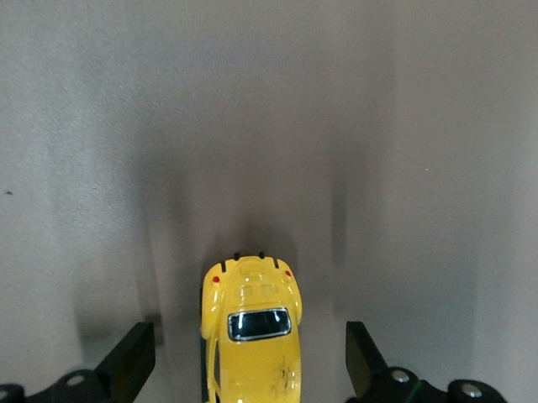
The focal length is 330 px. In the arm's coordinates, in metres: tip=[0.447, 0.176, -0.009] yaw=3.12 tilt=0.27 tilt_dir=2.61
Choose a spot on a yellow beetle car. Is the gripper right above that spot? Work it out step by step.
Yellow beetle car: pixel (250, 297)
Going straight down, the gripper lands at: (251, 328)
Offset right in the image ≈ -0.003 m
Offset up in the image ≈ 0.030 m
Image right, in the arm's axes = (cos(yaw), sin(yaw)) = (cos(3.12), sin(3.12)) = (-1.000, 0.022)
Image up, in the arm's axes = (-sin(yaw), cos(yaw)) = (-0.022, -1.000)
Move = offset right * image right + offset up * image up = -0.003 * (-1.000, 0.022) + 0.030 * (-0.022, -1.000) = (0.002, -0.030) m
Target = tip + move = (0.447, 0.176) + (0.002, -0.030) = (0.449, 0.146) m
Distance to move = sqrt(0.002^2 + (-0.030)^2) = 0.030 m
Lined up (within 0.02 m)? 0.030 >= 0.02, so no
